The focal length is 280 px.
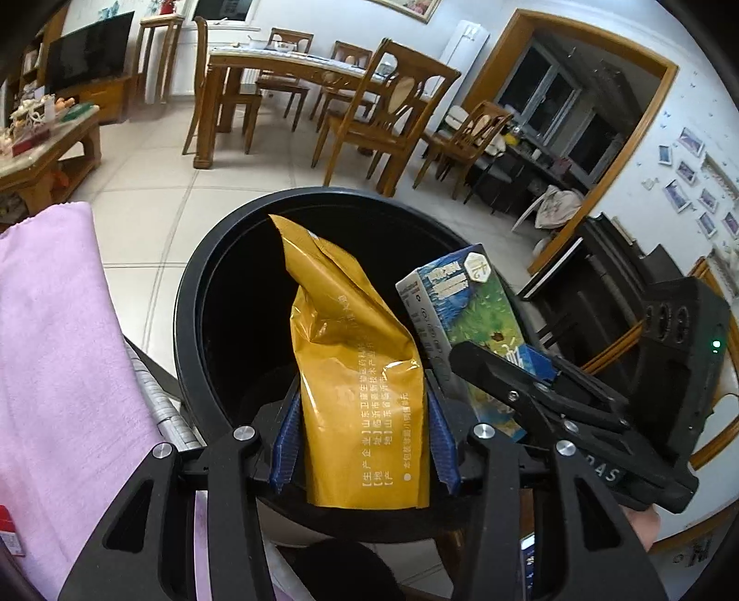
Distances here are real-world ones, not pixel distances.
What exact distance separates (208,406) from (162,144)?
235.9cm

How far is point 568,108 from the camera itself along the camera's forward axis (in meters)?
2.854

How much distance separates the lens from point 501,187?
2471mm

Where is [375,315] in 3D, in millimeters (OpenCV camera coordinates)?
(5, 2, 110)

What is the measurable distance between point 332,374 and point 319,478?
0.129 ft

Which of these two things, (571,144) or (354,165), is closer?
(354,165)

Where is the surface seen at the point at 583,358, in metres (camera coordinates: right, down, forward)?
(1.290, 0.285, 1.295)

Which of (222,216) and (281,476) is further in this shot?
(222,216)

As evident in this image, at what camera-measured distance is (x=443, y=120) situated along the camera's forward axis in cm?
262.3

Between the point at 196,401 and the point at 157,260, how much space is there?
3.874 feet

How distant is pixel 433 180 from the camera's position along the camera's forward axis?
254.4cm

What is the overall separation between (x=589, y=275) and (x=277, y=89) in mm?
2812

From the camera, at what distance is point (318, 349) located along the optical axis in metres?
0.108

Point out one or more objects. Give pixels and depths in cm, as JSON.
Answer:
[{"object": "gold pouch", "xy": [356, 370], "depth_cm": 10.5}, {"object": "black bin", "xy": [199, 296], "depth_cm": 12.1}]

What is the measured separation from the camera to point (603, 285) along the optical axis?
1290 millimetres

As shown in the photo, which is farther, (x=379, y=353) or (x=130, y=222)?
(x=130, y=222)

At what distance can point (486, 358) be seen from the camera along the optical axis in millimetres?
119

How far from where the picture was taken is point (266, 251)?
0.193 m
